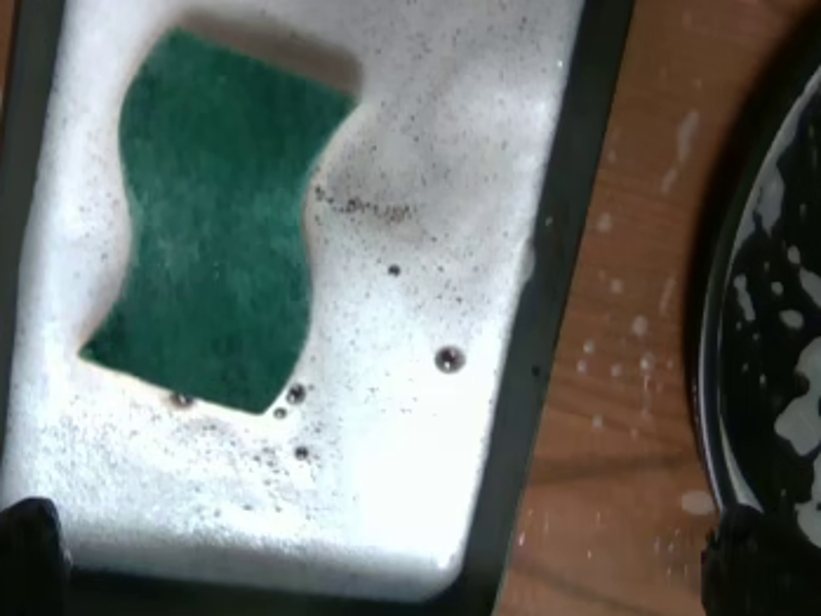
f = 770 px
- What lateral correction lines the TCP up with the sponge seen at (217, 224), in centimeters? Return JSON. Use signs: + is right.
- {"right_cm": -5.7}
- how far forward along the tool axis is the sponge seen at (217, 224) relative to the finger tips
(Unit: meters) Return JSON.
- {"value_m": 0.172}
